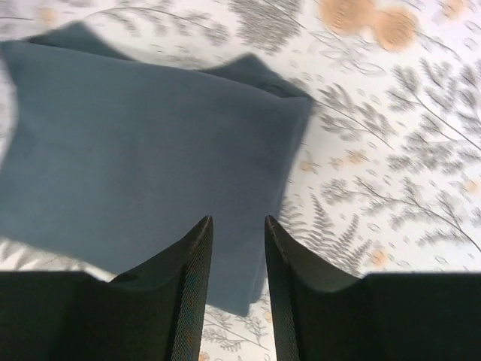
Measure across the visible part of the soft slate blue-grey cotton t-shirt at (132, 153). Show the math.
Real span ≈ 24.0 cm
Edges: (19, 122), (282, 195)
Span in the image = √((282 − 19)² + (195 − 122)²) = 273 px
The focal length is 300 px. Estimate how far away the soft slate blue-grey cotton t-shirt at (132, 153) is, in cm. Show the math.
Depth = focal length × real span ÷ span in the image = 300 × 24.0 ÷ 273 = 26.4 cm
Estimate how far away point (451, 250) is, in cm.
25.9
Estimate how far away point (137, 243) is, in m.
0.27
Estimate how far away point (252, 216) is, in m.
0.26
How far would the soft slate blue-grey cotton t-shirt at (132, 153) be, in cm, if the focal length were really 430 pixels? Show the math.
Depth = focal length × real span ÷ span in the image = 430 × 24.0 ÷ 273 = 37.8 cm
